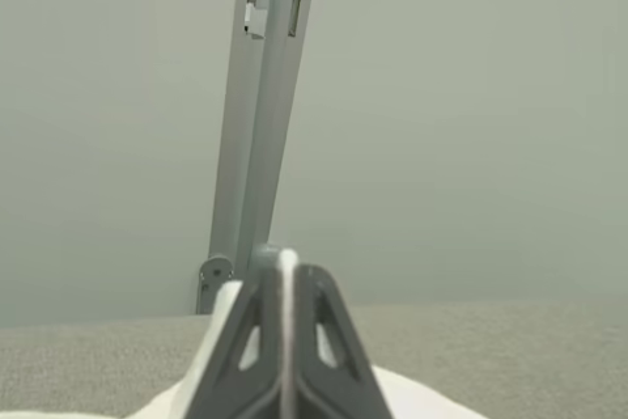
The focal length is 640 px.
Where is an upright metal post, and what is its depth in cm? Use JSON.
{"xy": [268, 62], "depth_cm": 60.1}
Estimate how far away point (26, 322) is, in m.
0.65
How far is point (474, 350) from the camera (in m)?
0.38
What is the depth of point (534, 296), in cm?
86.6
